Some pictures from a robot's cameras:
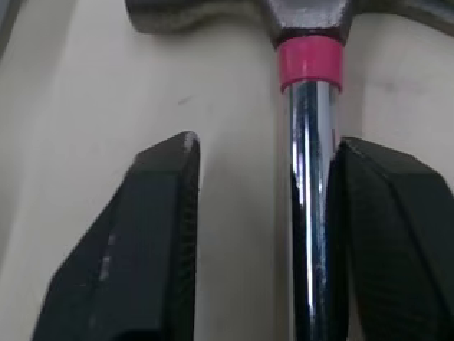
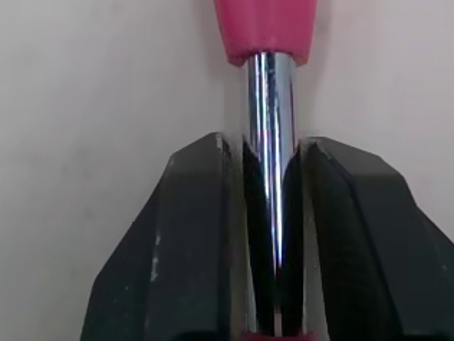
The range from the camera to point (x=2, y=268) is 9.7 cm.
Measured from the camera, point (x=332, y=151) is 8.8 cm away.
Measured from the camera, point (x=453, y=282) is 6.4 cm away.
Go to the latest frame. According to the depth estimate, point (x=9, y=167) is 9.9 cm from the camera.
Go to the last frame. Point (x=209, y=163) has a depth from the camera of 8.4 cm.
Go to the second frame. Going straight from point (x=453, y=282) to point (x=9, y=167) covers 7.3 cm.
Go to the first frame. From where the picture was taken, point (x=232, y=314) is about 10.0 cm away.
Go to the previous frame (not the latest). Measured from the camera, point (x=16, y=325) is 10.2 cm away.
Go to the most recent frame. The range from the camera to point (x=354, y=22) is 10.6 cm.
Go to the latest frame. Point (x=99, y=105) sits 10.2 cm from the camera.
